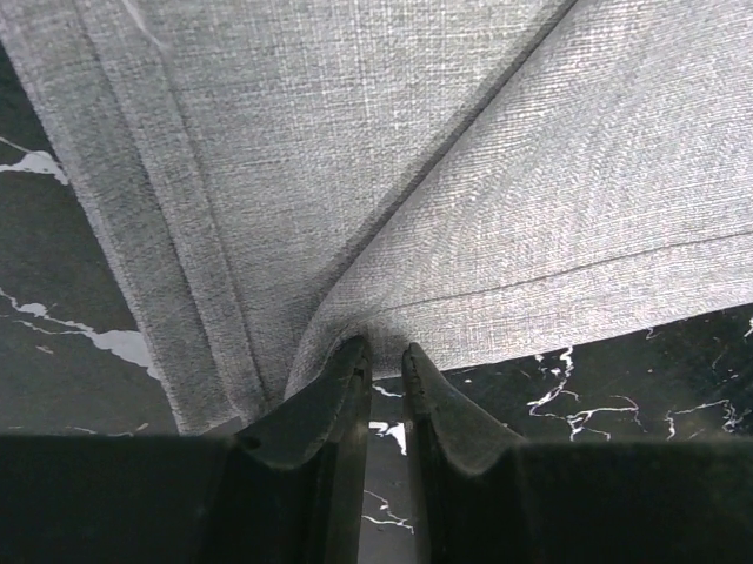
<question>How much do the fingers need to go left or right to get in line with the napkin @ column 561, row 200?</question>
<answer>5 cm to the right.</answer>
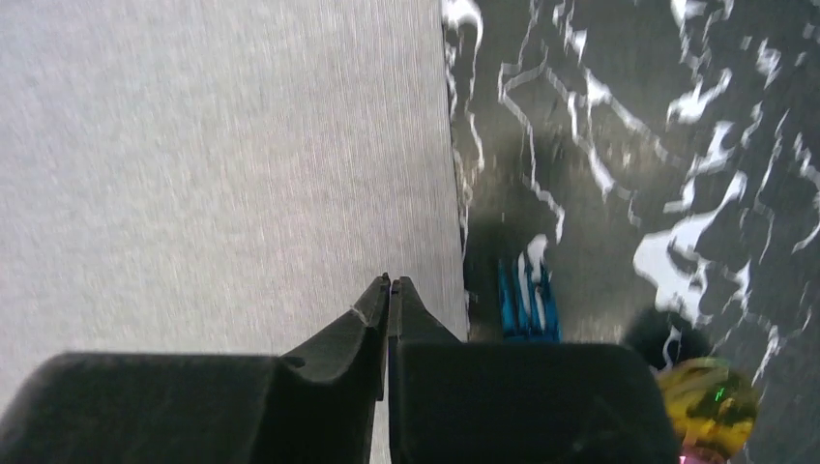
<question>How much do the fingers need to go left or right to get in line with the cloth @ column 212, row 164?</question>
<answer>9 cm to the left.</answer>
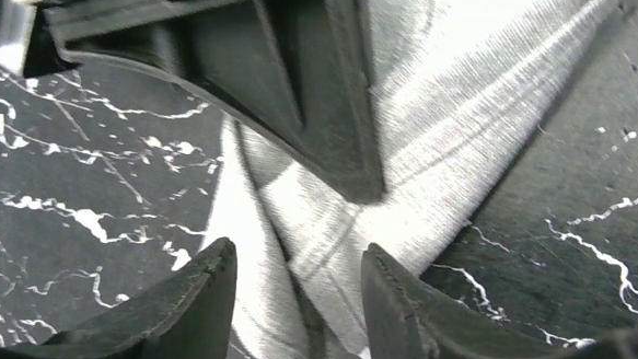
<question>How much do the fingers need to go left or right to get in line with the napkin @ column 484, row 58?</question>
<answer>6 cm to the right.</answer>
